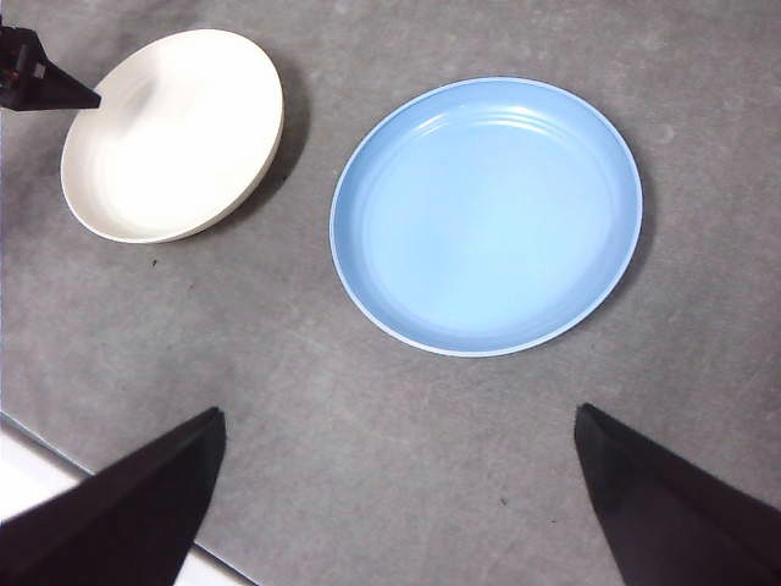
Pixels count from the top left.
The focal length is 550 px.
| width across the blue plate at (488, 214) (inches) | 8 |
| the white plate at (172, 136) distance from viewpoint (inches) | 19 |
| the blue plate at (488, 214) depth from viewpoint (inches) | 15 |
